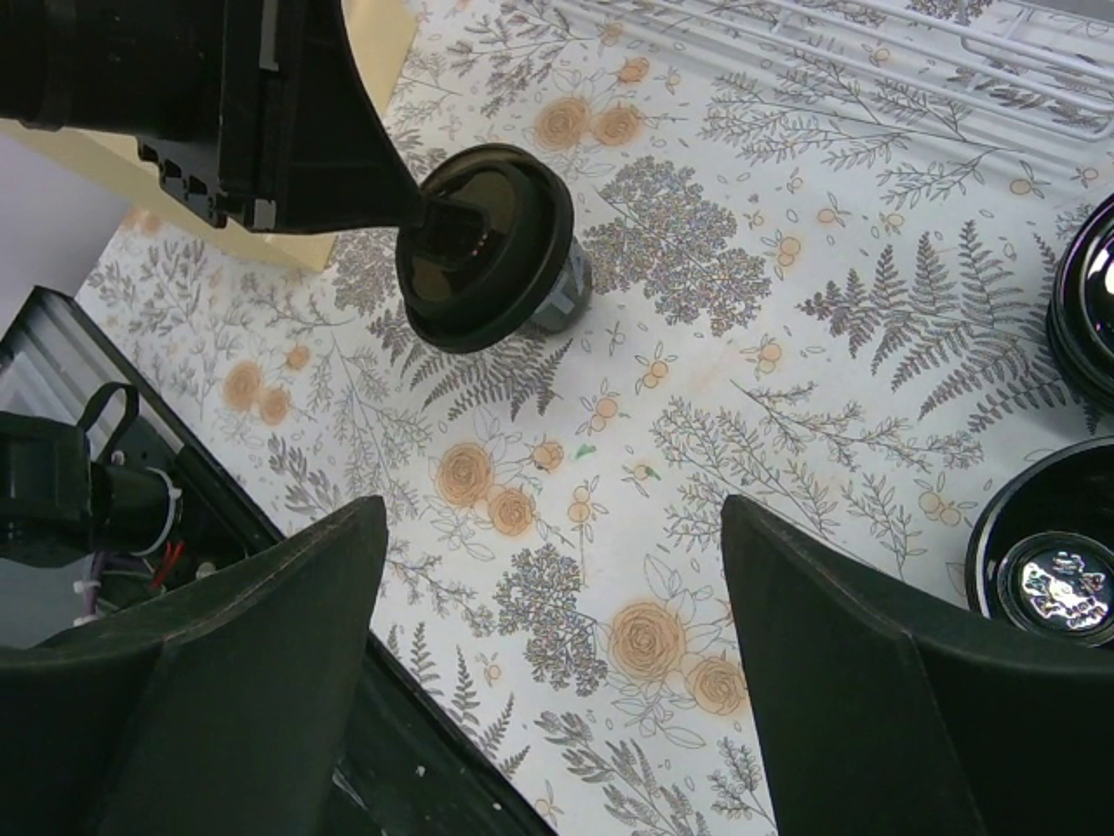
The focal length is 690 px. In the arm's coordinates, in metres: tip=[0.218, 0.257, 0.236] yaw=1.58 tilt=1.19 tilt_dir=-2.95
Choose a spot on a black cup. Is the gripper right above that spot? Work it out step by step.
Black cup: at (1038, 552)
Going straight down, the gripper lands at: (738, 572)
Error right in the picture ≈ 0.125 m
Error up in the picture ≈ 0.003 m
Picture right, in the arm's axes = (cos(yaw), sin(yaw)) = (cos(1.58), sin(1.58)) = (-0.009, 1.000)
Picture up, in the arm's axes = (-sin(yaw), cos(yaw)) = (-1.000, -0.009)
Move = error right · picture right + error up · picture up = 0.125 · (-0.009, 1.000) + 0.003 · (-1.000, -0.009) = (-0.004, 0.125) m
New position = tip + move = (0.218, 0.257) + (-0.004, 0.125) = (0.214, 0.382) m
Length of the move = √((-0.004)² + 0.125²) = 0.125 m
Lined up (within 0.02 m)? 0.125 ≥ 0.02, so no
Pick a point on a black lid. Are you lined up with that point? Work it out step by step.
Black lid: at (481, 265)
Going straight down, the gripper lands at: (738, 572)
Error right in the picture ≈ -0.066 m
Error up in the picture ≈ 0.113 m
Picture right, in the arm's axes = (cos(yaw), sin(yaw)) = (cos(1.58), sin(1.58)) = (-0.009, 1.000)
Picture up, in the arm's axes = (-sin(yaw), cos(yaw)) = (-1.000, -0.009)
Move = error right · picture right + error up · picture up = -0.066 · (-0.009, 1.000) + 0.113 · (-1.000, -0.009) = (-0.112, -0.067) m
New position = tip + move = (0.218, 0.257) + (-0.112, -0.067) = (0.106, 0.190) m
Length of the move = √((-0.112)² + (-0.067)²) = 0.131 m
Lined up (within 0.02 m)? 0.131 ≥ 0.02, so no
